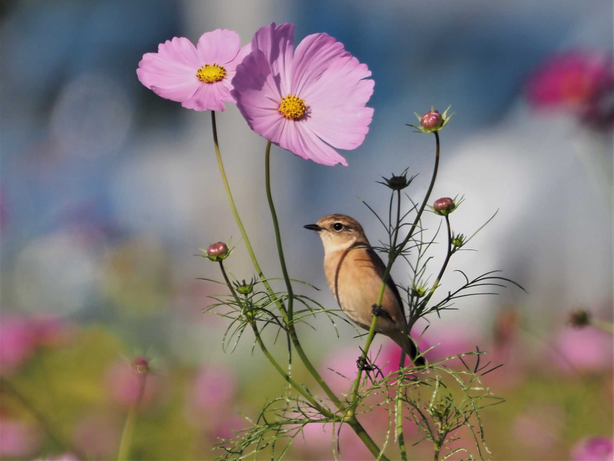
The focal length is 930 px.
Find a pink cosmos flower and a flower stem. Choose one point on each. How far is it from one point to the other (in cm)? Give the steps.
Pink cosmos flower: at (304, 94), depth ~ 50.4 cm
Flower stem: at (260, 270), depth ~ 47.3 cm
Offset in the image plane ~ 9.6 cm
Depth offset = 50.4 - 47.3 = 3.1 cm
Total distance = sqrt(offset in the image plane**2 + depth offset**2) = sqrt(9.6**2 + 3.1**2) = 10.1 cm
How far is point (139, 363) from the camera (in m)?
0.596
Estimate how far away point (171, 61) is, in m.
0.516
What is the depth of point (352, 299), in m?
0.656
